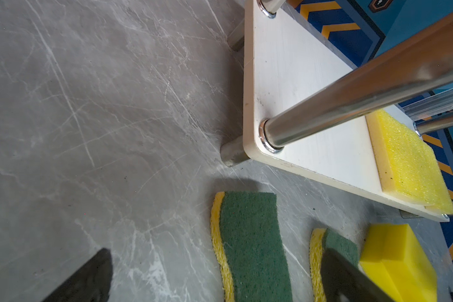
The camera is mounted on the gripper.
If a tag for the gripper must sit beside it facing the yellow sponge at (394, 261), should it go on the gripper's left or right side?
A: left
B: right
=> B: right
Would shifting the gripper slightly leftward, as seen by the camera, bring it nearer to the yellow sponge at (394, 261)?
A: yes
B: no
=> B: no
